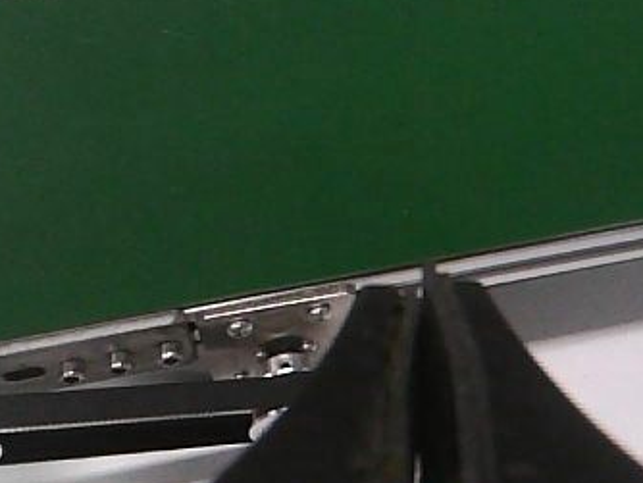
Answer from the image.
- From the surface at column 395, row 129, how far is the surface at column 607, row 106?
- It's about 7.5 cm.
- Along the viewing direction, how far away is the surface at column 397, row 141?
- Its depth is about 32.1 cm.
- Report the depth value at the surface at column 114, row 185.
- Maybe 32.0 cm.
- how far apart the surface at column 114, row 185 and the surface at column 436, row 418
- The distance is about 23.0 cm.
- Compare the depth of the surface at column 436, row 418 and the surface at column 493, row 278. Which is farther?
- It would be the surface at column 493, row 278.
